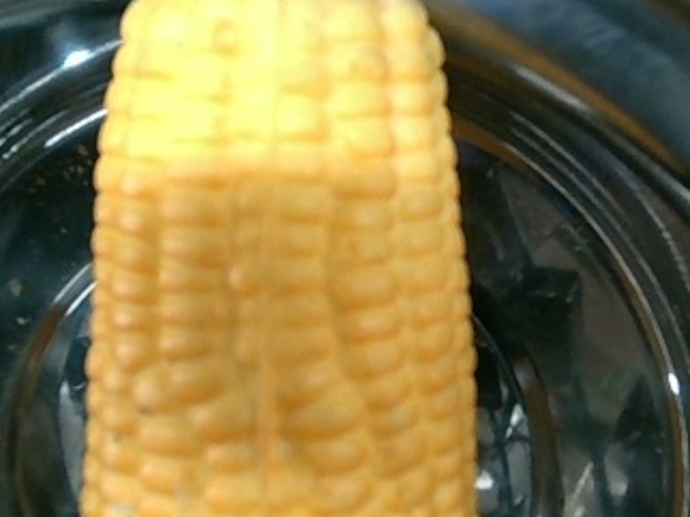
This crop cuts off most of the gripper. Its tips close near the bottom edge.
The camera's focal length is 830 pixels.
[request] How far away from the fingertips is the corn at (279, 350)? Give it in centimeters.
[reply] 8.1
